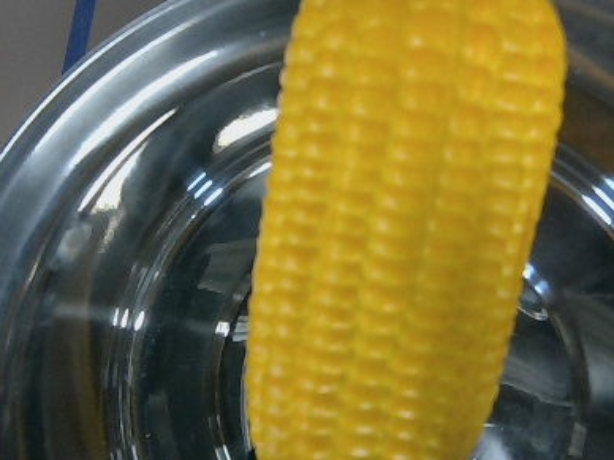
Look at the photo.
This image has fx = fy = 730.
Seen from the camera, point (578, 282) lies at a depth of 0.240 m.
distance from point (103, 122) to point (578, 282) is roughly 0.156 m
Point (140, 320) lies at roughly 0.257 m from the camera.
Looking at point (198, 56) and point (178, 280), the camera sits closer to point (198, 56).
Relative to the camera, point (103, 122) sits at a depth of 0.197 m.
Taking depth into account, point (413, 82) and point (178, 280) are 0.162 m apart.
